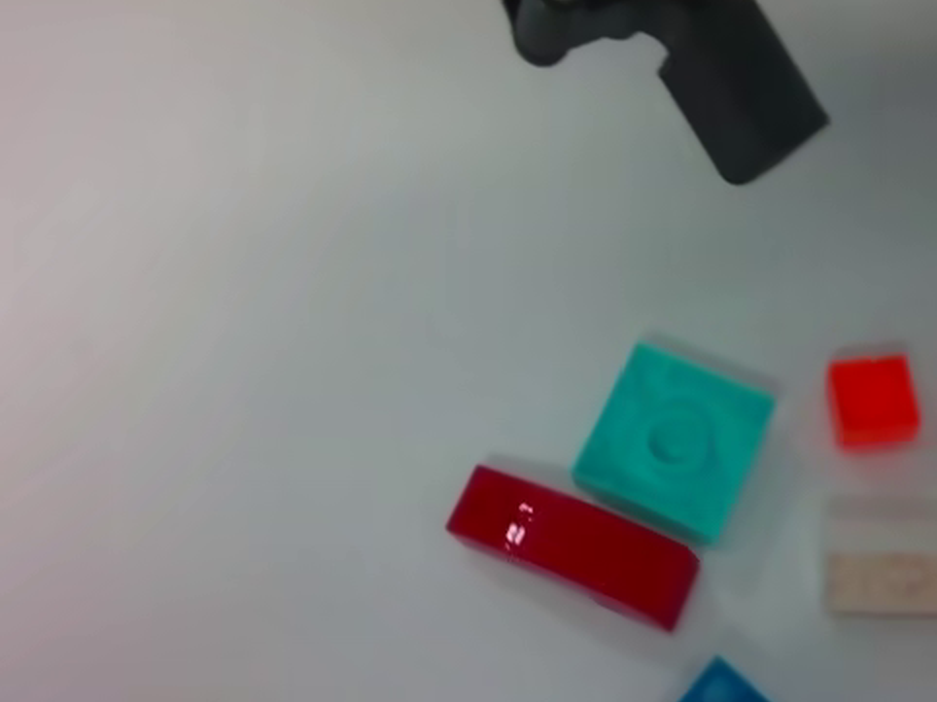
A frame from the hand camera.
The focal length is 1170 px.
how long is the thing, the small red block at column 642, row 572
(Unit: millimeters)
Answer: 48 mm
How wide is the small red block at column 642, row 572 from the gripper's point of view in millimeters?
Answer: 15 mm
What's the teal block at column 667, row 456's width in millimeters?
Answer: 31 mm
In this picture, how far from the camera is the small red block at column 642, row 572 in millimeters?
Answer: 227 mm
